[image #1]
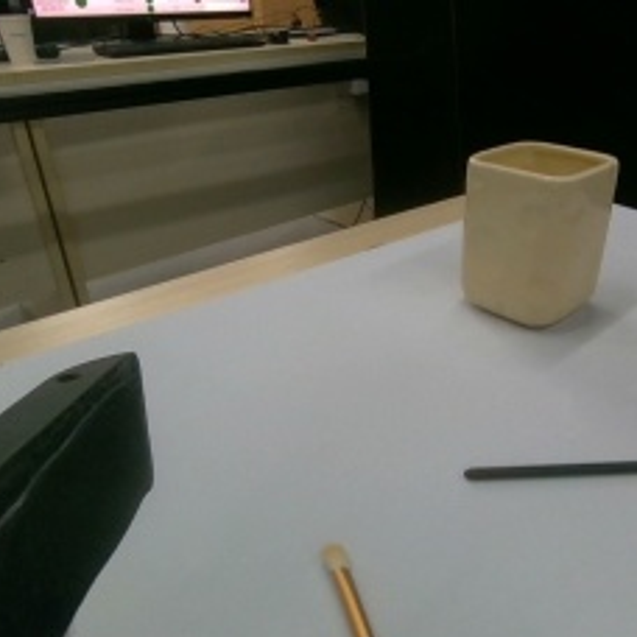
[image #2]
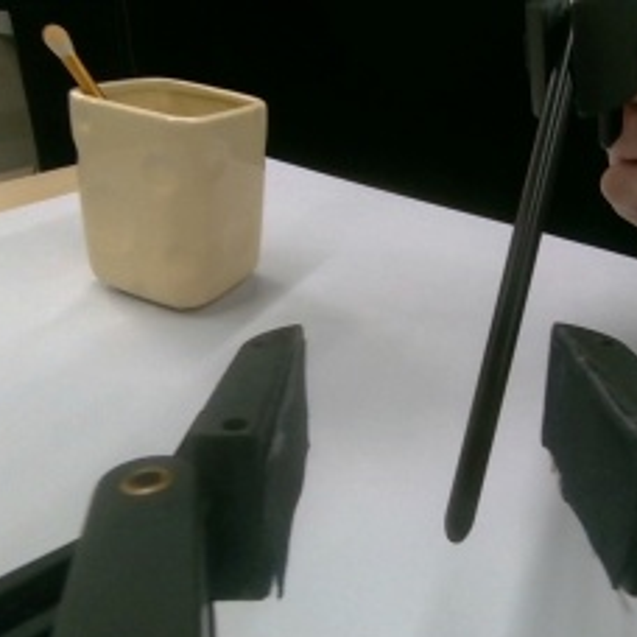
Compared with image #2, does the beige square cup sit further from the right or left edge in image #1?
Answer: Left
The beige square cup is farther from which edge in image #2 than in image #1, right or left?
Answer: Right
